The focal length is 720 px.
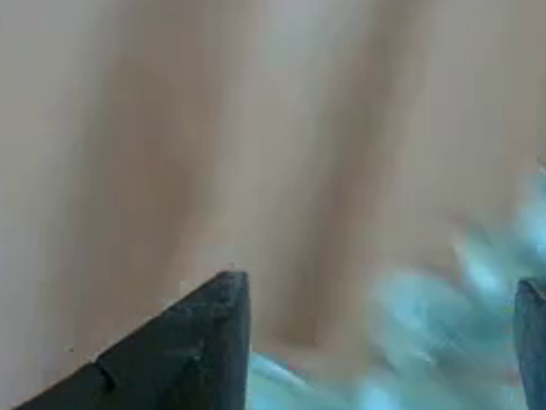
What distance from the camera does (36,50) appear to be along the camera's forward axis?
0.20 metres

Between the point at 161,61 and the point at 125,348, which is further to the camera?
the point at 161,61

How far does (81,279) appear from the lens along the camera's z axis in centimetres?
20.1

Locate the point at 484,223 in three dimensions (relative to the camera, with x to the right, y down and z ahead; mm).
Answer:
(65, 6, 216)

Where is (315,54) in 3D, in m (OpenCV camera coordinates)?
(0.013, -0.044, 0.210)

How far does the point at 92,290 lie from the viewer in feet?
0.66

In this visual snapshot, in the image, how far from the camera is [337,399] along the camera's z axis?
209 millimetres

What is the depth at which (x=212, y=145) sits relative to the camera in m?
0.21

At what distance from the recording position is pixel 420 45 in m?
0.21

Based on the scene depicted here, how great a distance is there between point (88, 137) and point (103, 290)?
0.139 ft

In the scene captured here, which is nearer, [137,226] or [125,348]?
[125,348]

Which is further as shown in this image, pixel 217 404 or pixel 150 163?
pixel 150 163

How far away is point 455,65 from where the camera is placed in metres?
0.22

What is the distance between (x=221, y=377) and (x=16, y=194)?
0.13m

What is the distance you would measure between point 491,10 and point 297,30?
0.06 meters

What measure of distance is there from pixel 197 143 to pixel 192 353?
131mm

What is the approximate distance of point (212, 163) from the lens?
206mm

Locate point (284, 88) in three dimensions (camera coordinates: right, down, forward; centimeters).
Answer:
(0.4, -3.4, 20.9)

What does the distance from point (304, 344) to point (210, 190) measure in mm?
51

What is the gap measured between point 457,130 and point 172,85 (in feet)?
0.28

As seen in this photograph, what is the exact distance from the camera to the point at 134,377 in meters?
0.07
